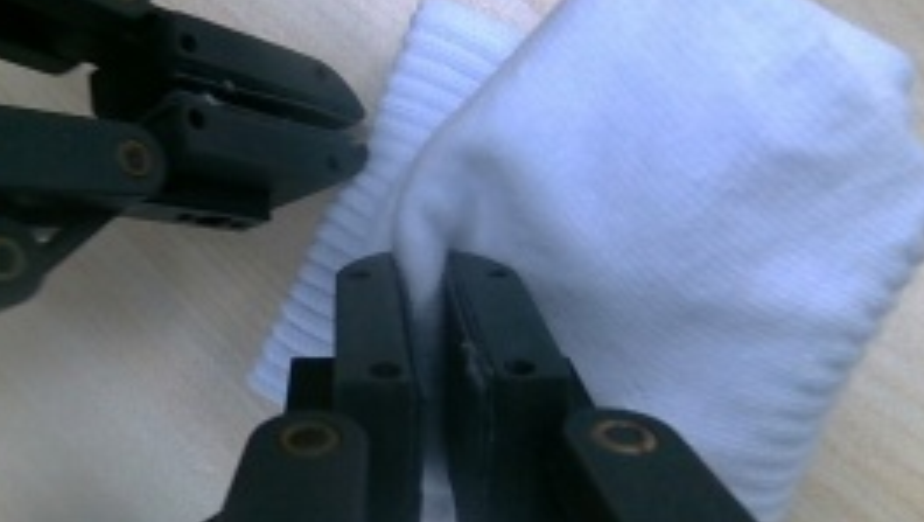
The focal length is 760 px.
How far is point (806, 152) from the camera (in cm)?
8.8
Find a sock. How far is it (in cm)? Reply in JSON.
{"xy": [701, 183], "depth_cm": 8.8}
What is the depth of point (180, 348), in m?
0.15
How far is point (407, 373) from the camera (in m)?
0.07
